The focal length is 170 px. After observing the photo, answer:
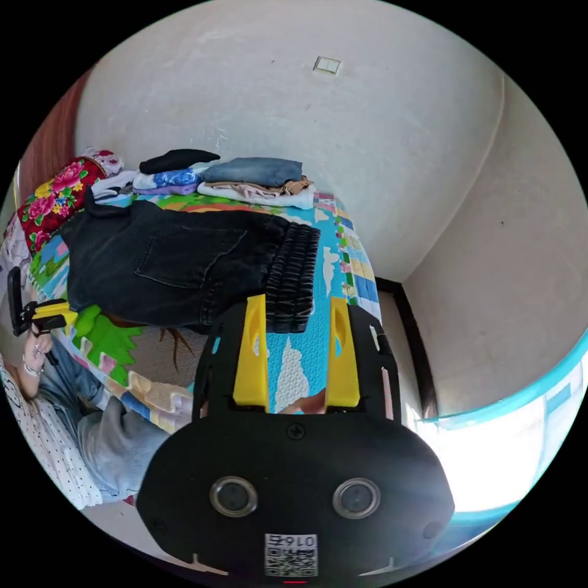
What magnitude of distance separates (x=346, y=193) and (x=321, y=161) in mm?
293

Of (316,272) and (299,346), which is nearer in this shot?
(299,346)

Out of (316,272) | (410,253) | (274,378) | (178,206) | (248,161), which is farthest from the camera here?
(410,253)

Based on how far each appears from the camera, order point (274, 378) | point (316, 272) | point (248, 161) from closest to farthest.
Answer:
point (274, 378) < point (316, 272) < point (248, 161)

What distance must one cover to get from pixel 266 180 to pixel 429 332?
5.521 ft

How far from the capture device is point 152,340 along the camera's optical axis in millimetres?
259

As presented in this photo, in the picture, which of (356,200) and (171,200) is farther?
(356,200)

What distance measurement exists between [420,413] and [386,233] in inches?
61.41

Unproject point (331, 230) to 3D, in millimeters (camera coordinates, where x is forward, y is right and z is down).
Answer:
(656, 139, -280)

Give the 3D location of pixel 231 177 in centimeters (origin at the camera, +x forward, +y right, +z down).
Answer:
(65.8, -31.2, -57.7)

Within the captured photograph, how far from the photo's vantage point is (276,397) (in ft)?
0.85

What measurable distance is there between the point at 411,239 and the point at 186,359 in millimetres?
1745

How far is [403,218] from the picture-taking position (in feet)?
3.83

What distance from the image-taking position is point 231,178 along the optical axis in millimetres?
660

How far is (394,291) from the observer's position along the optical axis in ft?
6.04

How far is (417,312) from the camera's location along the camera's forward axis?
4.817 feet

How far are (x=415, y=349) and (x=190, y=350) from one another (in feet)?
5.80

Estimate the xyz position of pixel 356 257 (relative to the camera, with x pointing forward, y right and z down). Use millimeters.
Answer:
(624, 226, -162)

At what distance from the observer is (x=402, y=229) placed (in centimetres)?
124.3

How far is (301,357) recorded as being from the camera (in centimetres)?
31.2

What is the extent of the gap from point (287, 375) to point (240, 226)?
0.38m

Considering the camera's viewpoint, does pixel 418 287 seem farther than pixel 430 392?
Yes

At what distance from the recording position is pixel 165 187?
0.65m
